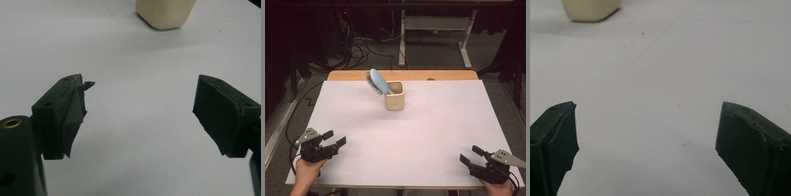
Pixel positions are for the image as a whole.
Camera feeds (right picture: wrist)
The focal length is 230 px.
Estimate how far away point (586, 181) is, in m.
0.151
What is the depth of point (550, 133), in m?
0.074
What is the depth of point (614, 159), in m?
0.160
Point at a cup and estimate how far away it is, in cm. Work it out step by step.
Position in the image: (588, 2)
Edge pixels: (562, 3), (621, 3)
Span in pixels = 621 - 562 = 59 px
Actual span ≈ 9.6 cm
Depth = focal length · actual span / span in pixels = 230 · 9.6 / 59 = 37.4 cm
